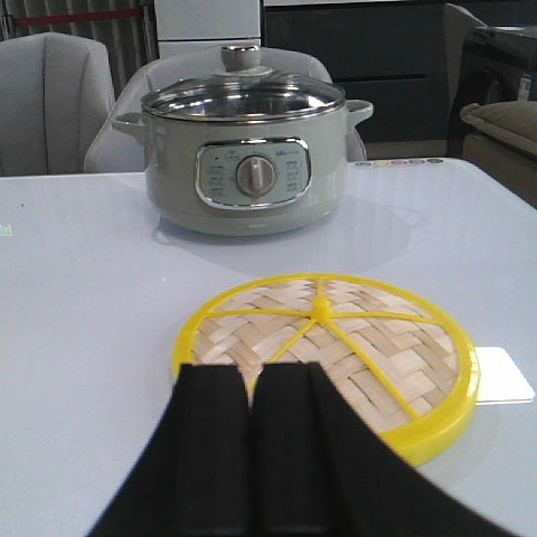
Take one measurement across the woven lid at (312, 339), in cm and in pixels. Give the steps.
Real size ~ 21.4 cm
Edge pixels: (212, 300), (475, 402)
Size in the image = sqrt((475 - 212)**2 + (402 - 300)**2) = 282 px
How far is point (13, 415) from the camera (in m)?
0.380
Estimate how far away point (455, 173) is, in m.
0.815
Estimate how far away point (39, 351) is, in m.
0.447
